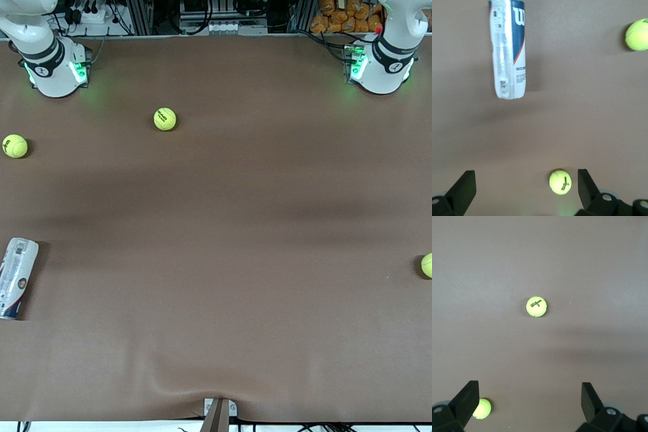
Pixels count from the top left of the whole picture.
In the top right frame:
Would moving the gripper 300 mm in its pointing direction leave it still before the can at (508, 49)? no
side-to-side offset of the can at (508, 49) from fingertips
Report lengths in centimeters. About 4.6 cm left, I think.
